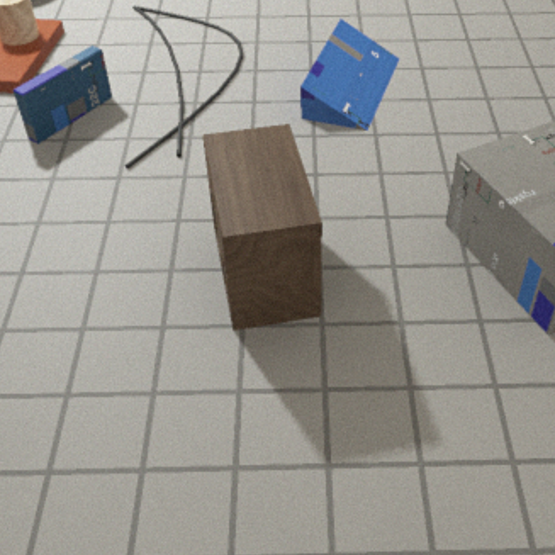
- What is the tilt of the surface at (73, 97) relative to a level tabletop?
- 90 degrees
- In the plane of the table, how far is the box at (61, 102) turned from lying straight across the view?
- 53 degrees
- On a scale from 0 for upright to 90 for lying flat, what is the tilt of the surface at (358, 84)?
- 61 degrees
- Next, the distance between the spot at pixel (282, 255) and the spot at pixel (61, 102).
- 8.9in
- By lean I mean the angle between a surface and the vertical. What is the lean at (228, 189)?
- 90 degrees
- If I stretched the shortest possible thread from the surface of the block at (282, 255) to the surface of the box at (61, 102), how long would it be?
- 5.6in
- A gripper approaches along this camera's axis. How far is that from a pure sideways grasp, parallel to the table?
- 46 degrees
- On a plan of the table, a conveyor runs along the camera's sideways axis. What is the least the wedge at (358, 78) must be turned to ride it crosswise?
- 21 degrees
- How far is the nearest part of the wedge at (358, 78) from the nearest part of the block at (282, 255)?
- 3.7in
